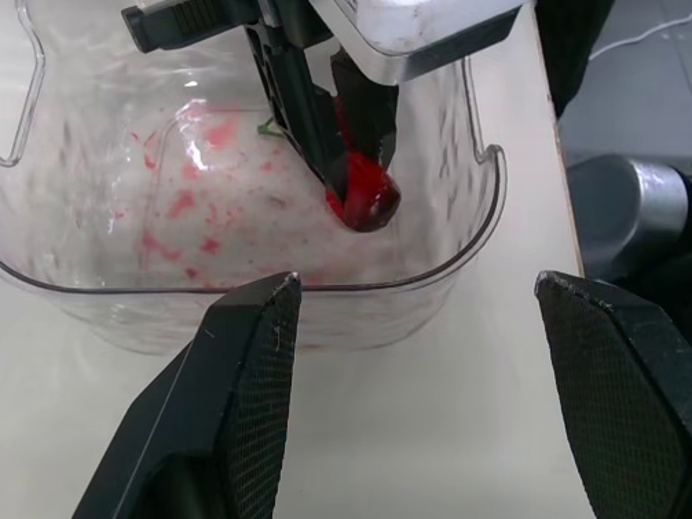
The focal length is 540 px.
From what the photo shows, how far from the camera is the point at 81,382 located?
7.51 inches

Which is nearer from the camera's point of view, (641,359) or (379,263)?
(641,359)

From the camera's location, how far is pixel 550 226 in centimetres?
22.3

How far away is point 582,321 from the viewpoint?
3.17 inches

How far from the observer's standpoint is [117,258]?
211 millimetres

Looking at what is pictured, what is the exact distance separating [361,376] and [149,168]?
0.125 m

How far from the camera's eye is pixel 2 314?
0.652 ft

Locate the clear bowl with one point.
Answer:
(65,263)

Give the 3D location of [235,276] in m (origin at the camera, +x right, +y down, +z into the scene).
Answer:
(-0.042, 0.006, 0.210)

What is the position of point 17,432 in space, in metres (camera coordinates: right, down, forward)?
(-0.109, 0.057, 0.183)

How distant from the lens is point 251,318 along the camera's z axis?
0.076m

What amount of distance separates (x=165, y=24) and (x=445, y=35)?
0.112m

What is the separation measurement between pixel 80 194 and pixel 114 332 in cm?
6.4

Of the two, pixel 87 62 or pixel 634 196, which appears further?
pixel 634 196

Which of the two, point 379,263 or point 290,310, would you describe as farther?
point 379,263

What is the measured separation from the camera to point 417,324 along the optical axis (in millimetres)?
202

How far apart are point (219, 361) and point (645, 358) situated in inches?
2.06

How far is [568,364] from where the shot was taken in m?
0.087
